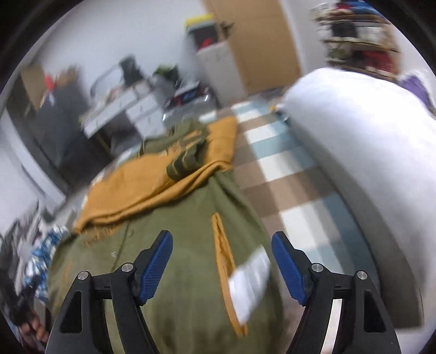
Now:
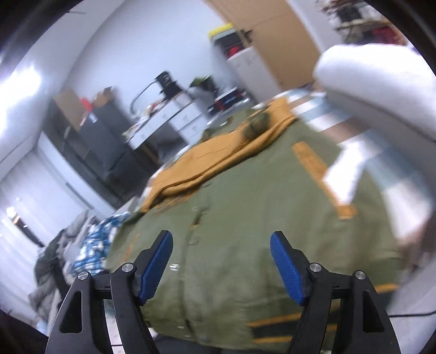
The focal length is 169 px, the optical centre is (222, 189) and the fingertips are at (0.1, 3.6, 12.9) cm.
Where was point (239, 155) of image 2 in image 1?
[157, 200]
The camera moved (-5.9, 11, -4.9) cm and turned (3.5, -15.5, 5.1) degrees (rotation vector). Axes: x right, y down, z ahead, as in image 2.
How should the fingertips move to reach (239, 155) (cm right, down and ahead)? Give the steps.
Same point in image 1: (157, 200)
Lens distortion: small
Without the rotation = (157, 200) rotated by (-3.5, 15.5, -5.1) degrees = (207, 213)
Parallax in y = 213 - 155 = 58 px
Pixels from centre = 213 - 189 = 24 px
Depth = (focal length · move down - pixels from centre · move ahead) / parallax = (169 · 11 - 24 · (-4.9)) / 58 = (1859 - (-117.6)) / 58 = 1976.6 / 58 = 34.1 cm
Right of the camera ≈ 3.3 cm
Down from the camera ≈ -7.0 cm
Offset = (right, down, depth) - fingertips = (3.3, -7.0, 34.1) - (0.1, 3.6, 12.9) = (3.2, -10.6, 21.2) cm
Would the fingertips close on that exact spot? no
